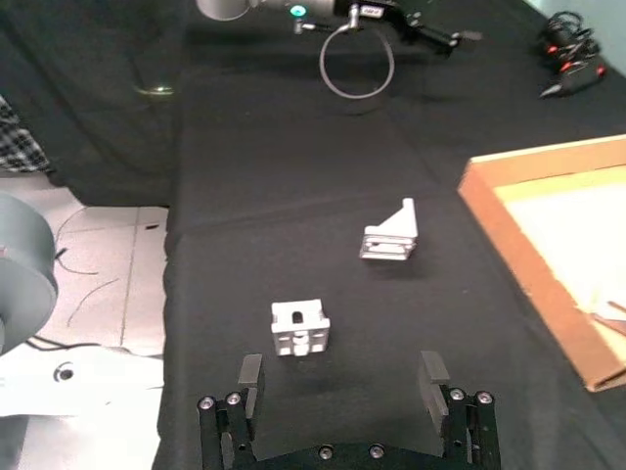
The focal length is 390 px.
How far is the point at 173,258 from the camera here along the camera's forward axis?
31.9cm

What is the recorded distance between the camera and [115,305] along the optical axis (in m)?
1.099

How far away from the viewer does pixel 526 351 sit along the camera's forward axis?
0.902 feet

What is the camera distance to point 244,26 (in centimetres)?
55.7

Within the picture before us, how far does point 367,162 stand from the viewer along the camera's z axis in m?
0.393

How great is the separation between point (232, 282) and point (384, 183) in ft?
0.575

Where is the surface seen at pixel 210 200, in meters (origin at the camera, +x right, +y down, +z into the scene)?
(-0.093, -0.033, 0.354)

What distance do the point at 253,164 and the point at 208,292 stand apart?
0.481 feet

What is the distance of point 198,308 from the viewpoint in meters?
0.288

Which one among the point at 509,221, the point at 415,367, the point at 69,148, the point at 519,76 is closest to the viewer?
the point at 415,367

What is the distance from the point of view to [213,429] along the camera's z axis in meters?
0.126

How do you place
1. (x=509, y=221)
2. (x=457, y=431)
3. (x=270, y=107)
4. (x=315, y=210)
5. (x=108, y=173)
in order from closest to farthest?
1. (x=457, y=431)
2. (x=509, y=221)
3. (x=315, y=210)
4. (x=270, y=107)
5. (x=108, y=173)

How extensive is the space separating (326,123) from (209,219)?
177mm

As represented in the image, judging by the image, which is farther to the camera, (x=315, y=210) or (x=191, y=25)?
(x=191, y=25)

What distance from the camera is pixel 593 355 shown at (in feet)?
0.825

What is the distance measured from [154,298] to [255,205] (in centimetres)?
88.6

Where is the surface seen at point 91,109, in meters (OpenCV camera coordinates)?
(-0.563, -0.323, 0.973)

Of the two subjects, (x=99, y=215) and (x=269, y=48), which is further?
(x=99, y=215)

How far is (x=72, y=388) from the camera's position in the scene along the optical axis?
0.669 meters

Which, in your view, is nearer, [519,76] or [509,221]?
[509,221]

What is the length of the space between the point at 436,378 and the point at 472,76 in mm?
478

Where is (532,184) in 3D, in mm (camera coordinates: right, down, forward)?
(219, -51, 380)

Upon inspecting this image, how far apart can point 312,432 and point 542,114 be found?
0.446 m
